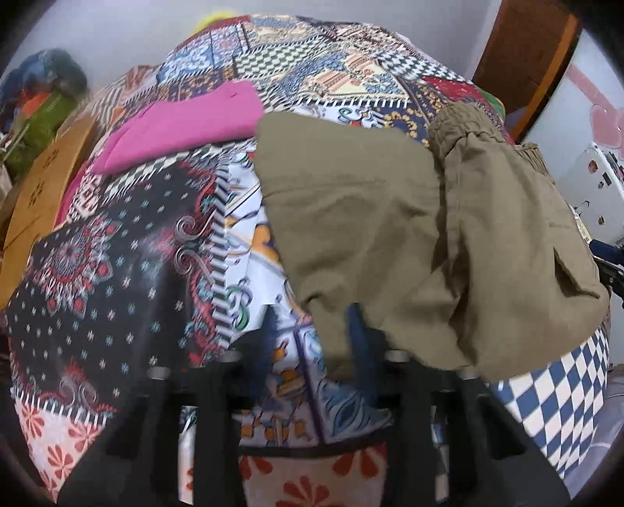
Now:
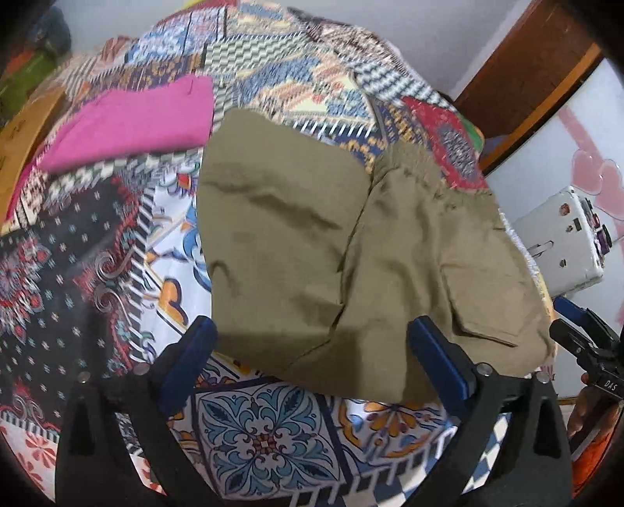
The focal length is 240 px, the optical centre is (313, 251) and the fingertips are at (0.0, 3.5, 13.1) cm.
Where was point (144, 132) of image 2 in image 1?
[201, 128]
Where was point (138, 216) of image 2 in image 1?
[216, 185]
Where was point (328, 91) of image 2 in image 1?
[362, 76]
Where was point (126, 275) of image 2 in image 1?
[206, 239]
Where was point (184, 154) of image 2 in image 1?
[246, 141]
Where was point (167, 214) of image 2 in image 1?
[243, 184]
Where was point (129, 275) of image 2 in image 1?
[210, 238]
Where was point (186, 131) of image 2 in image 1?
[242, 123]
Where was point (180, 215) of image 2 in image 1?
[256, 184]
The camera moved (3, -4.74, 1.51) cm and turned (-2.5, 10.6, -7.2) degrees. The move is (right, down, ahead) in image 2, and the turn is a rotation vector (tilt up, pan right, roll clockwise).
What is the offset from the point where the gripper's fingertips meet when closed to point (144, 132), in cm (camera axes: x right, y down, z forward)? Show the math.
Same point in image 1: (201, 128)
Lens distortion: too large to triangulate
Estimated depth: about 19.0 cm
Right of the camera: about -18.5 cm
Down from the camera: about -13.0 cm
Offset = (right, down, depth) - fingertips = (-18.5, -13.0, 19.0) - (0.0, 3.5, 13.1) = (-18.5, -16.5, 5.9) cm
Would the fingertips close on that exact spot? no
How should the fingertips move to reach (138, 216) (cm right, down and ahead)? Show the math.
Same point in image 1: (216, 185)
Lens distortion: noticeable, but triangulation still works here
With the camera's turn undone = (216, 185) rotated by (2.5, -10.6, 7.2) degrees = (169, 150)
Disparity in y = 150 - 216 = -66 px
Pixels from centre = 150 - 251 = -101 px
Depth = (focal length * move down - pixels from centre * move ahead) / disparity = (240 * (-4.74) - (-101) * 1.51) / (-66) = (-1137.6 - (-152.51)) / (-66) = -985.09 / (-66) = 14.9 cm
Right of the camera: about -13.5 cm
Down from the camera: about -2.8 cm
Offset = (right, down, depth) - fingertips = (-13.5, -2.8, 14.9) - (0.0, 3.5, 13.1) = (-13.5, -6.3, 1.8) cm
Would the fingertips close on that exact spot? no
